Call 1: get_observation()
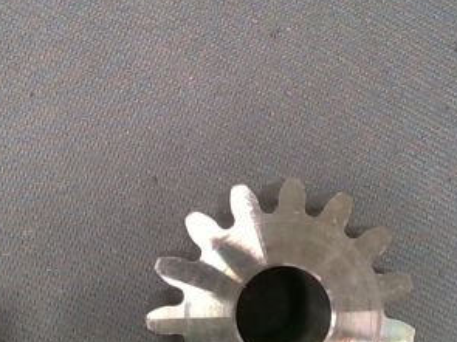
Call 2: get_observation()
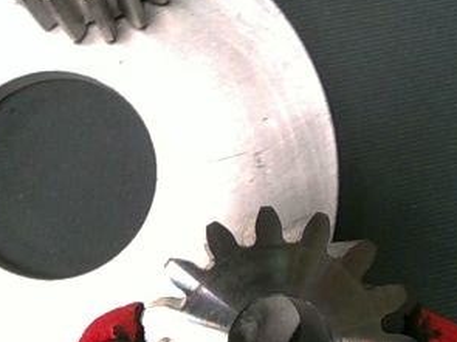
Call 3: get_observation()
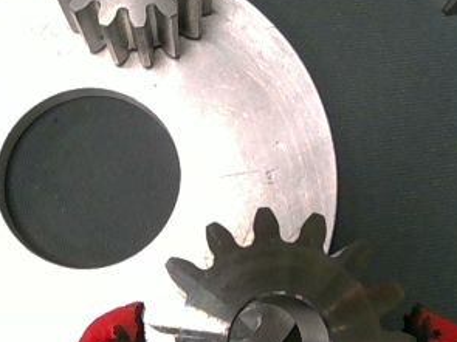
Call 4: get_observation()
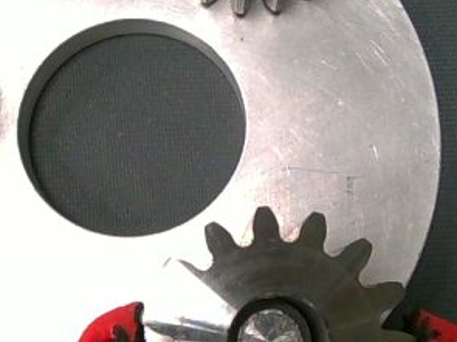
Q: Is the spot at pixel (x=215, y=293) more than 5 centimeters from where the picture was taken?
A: yes
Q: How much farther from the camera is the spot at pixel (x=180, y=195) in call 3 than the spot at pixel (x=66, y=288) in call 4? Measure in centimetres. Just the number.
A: 4.3
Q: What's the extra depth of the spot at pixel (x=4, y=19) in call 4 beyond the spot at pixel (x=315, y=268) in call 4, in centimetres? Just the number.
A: 4.9
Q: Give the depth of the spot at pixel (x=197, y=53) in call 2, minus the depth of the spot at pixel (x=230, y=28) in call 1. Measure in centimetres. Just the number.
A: 2.5
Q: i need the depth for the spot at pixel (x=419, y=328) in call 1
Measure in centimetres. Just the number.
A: 12.3
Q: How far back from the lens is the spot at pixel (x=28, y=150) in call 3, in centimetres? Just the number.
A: 17.5
